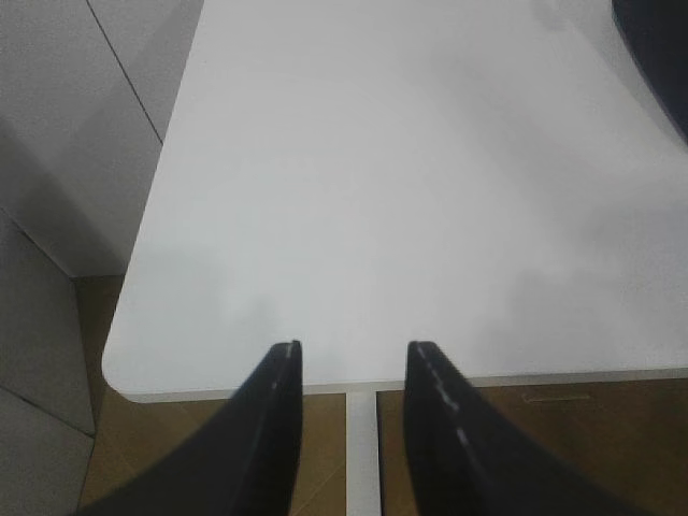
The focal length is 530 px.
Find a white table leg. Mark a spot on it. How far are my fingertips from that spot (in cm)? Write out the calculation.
Where the fingertips would meet: pixel (354, 379), depth ≈ 12.0 cm
White table leg: pixel (367, 419), depth ≈ 88.9 cm
Forward = object depth - fingertip depth = 88.9 - 12.0 = 76.9 cm
Right of the fingertips ≈ 3.6 cm
Down from the fingertips ≈ 26.9 cm
Straight-line distance = √(forward² + right² + down²) = √(76.9² + 3.6² + 26.9²) = 81.5 cm
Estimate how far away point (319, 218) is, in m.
0.421
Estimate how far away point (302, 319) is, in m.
0.369
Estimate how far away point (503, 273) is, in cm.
37.2
